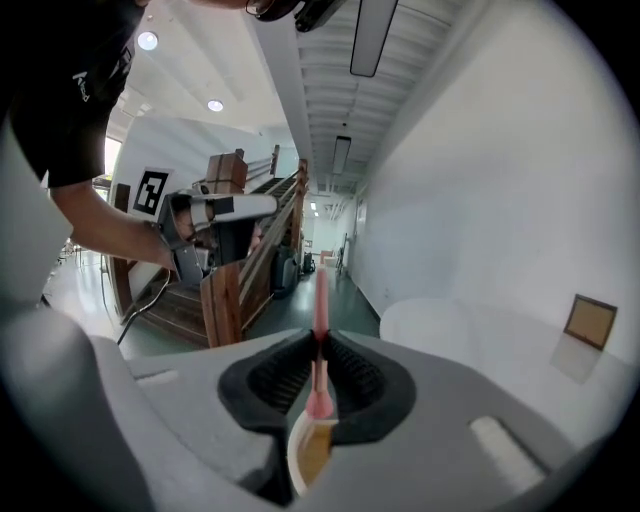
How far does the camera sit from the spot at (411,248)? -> 4.1 feet.
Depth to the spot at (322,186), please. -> 14.2 feet.
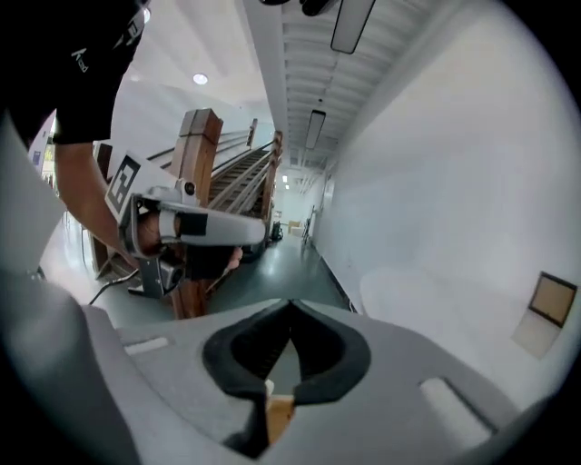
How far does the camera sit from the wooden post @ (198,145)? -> 1.7 feet.
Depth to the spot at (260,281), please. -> 5.4 feet.
